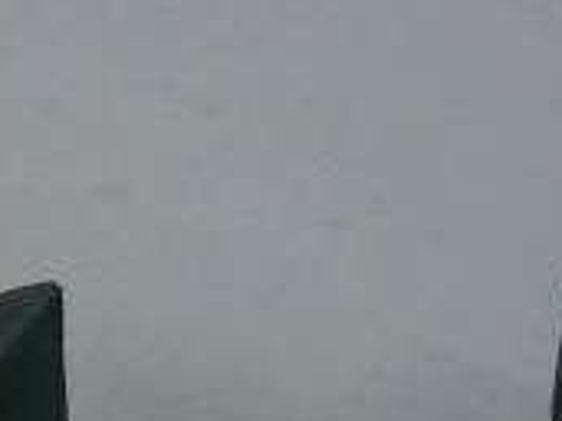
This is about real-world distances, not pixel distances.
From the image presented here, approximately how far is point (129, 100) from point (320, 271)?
8.9 cm

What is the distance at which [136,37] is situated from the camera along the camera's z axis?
24.7cm

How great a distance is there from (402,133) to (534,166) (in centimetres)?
3.7

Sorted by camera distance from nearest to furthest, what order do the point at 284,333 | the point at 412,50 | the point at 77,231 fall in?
the point at 284,333 < the point at 77,231 < the point at 412,50

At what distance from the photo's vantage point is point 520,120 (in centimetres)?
21.3

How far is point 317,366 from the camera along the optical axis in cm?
15.0

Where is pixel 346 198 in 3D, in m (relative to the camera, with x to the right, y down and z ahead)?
(0.017, -0.003, 0.189)

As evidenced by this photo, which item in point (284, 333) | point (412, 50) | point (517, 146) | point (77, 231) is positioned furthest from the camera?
point (412, 50)

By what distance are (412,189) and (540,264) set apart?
3.8 centimetres

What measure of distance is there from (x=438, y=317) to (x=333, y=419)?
0.118ft

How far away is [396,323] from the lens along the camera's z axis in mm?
159

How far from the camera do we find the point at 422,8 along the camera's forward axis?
10.28 inches

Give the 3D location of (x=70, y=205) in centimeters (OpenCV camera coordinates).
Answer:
(-5.5, -0.1, 18.6)

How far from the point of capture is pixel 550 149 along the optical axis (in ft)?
0.67

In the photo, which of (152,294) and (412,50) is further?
(412,50)

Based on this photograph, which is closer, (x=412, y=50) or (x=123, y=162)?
(x=123, y=162)

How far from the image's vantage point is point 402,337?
15.6cm

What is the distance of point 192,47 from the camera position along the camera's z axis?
24.2 centimetres

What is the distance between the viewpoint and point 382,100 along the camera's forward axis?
8.68 inches

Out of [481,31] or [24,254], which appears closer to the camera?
[24,254]

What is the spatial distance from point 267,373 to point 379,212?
0.06 meters

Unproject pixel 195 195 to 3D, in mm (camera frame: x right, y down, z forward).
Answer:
(-23, -4, 189)

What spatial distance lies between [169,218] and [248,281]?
30 mm
